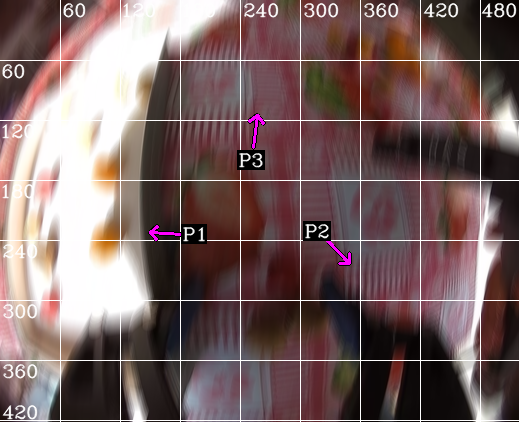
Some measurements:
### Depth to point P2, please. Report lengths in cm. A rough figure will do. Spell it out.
thirteen centimetres

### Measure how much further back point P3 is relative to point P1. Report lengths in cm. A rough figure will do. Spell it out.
five centimetres

